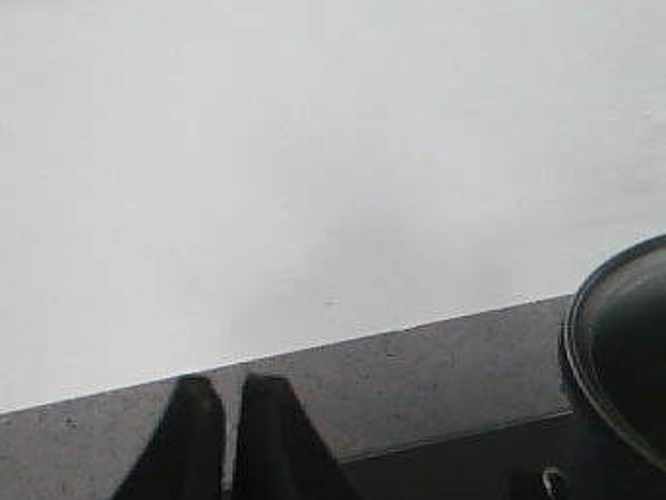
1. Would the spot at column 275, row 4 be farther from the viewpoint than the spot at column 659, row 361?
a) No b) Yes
b) Yes
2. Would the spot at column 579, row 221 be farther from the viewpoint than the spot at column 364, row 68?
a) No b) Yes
b) Yes
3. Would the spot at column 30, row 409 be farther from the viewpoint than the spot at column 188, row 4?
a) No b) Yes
b) Yes
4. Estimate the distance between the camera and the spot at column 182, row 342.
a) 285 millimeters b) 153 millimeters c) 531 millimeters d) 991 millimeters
c) 531 millimeters
